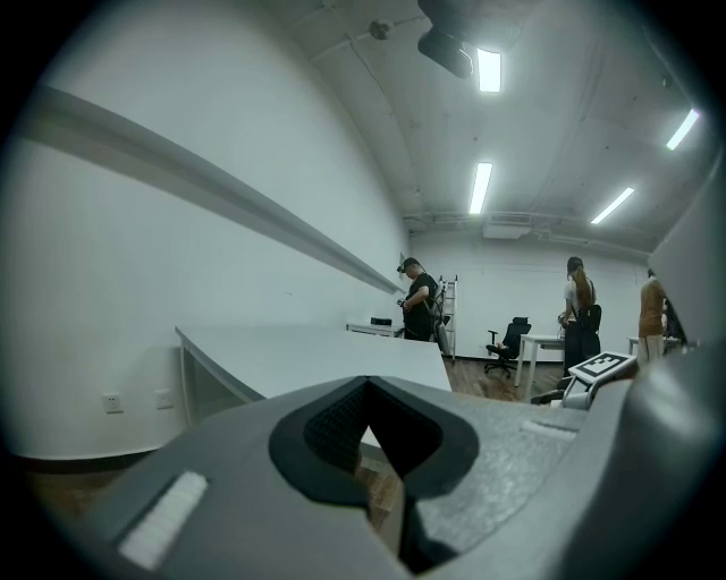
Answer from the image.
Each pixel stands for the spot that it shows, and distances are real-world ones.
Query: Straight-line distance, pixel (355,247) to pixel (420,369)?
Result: roughly 5 feet
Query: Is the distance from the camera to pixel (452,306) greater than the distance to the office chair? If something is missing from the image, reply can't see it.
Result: yes
